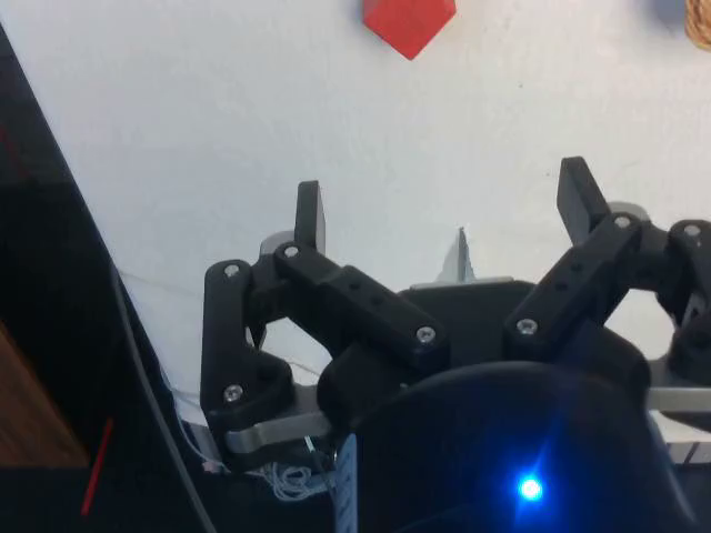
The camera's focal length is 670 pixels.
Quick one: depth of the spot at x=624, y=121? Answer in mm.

606 mm

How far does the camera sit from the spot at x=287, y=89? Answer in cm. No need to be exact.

59 cm

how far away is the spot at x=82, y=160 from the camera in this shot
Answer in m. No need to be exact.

0.65 m

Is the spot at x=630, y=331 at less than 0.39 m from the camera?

no

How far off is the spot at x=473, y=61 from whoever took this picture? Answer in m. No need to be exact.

0.57 m

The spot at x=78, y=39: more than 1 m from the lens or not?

no

